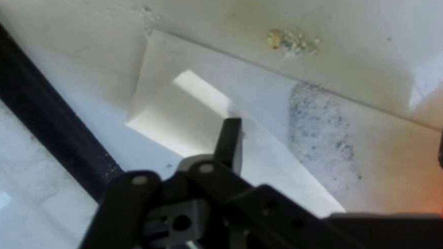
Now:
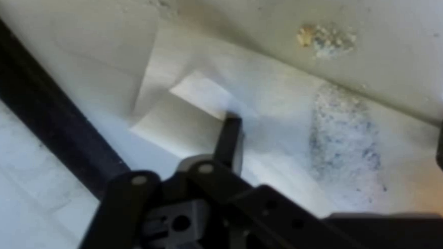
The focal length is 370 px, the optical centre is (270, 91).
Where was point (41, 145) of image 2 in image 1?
[32, 138]
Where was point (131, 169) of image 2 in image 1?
[119, 162]
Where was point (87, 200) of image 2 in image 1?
[74, 190]
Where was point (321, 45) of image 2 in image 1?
[289, 47]
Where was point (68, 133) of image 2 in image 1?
[58, 126]
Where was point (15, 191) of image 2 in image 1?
[7, 182]
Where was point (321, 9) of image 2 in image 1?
[288, 15]
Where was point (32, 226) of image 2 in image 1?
[22, 215]
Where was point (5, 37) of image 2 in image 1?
[2, 38]
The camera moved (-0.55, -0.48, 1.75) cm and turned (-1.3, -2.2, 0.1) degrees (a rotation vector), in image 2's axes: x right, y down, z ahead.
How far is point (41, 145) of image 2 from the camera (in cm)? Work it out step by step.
Match in image 1: (32, 138)
Lens distortion: small
Without the rotation = (32, 138) rotated by (1.3, 2.2, -0.1) degrees = (52, 129)
Shift in y = 129 - 145 = -16 px
Pixels from centre = 129 - 91 = 38 px
Depth = (focal length * move down - pixels from centre * move ahead) / shift = (370 * (-0.48) - 38 * 1.75) / (-16) = (-177.6 - 66.5) / (-16) = -244.1 / (-16) = 15.3 cm
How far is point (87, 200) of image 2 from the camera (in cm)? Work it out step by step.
Match in image 1: (74, 190)
Lens distortion: small
Without the rotation = (74, 190) rotated by (1.3, 2.2, -0.1) degrees = (93, 180)
Shift in y = 180 - 200 = -20 px
Pixels from centre = 180 - 91 = 89 px
Depth = (focal length * move down - pixels from centre * move ahead) / shift = (370 * (-0.48) - 89 * 1.75) / (-20) = (-177.6 - 155.75) / (-20) = -333.35 / (-20) = 16.7 cm
